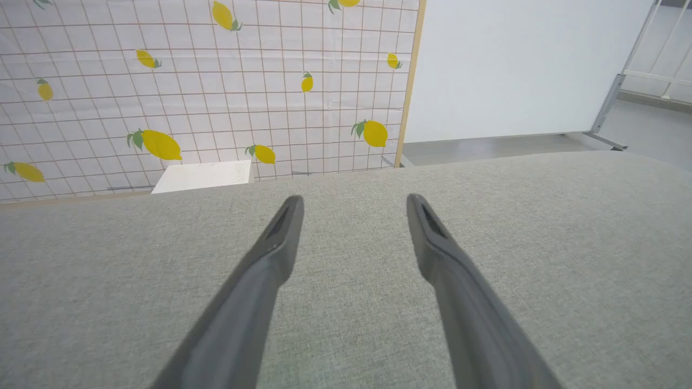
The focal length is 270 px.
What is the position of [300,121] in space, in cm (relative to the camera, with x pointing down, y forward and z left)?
(-17.5, 73.9, 11.7)

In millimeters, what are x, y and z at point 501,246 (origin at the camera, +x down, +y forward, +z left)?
(50, 208, -126)

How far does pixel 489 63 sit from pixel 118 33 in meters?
1.112

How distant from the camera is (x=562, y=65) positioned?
105.7 cm

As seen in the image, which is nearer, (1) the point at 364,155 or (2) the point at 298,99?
(2) the point at 298,99

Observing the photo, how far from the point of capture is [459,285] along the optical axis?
0.079 m

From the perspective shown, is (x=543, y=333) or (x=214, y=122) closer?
(x=543, y=333)

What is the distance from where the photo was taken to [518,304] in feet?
0.540

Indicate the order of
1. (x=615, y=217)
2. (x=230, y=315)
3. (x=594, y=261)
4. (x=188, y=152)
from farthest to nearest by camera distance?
1. (x=188, y=152)
2. (x=615, y=217)
3. (x=594, y=261)
4. (x=230, y=315)

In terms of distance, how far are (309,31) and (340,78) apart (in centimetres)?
13.1

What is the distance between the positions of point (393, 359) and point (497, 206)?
7.30 inches

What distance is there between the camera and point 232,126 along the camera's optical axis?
27.63 inches

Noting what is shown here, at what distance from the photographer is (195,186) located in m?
0.648

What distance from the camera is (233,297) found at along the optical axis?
0.067m

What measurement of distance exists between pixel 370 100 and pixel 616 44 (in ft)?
3.936

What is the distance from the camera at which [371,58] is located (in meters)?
0.691

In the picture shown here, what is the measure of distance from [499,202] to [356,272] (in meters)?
0.173

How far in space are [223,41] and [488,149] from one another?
1094 millimetres

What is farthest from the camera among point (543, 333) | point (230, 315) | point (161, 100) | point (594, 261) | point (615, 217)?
point (161, 100)

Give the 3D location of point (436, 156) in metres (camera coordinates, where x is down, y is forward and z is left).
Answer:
(-0.114, 1.101, -0.389)

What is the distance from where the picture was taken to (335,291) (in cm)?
16.9

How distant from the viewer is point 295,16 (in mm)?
604

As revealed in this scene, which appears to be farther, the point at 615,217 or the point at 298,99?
the point at 298,99
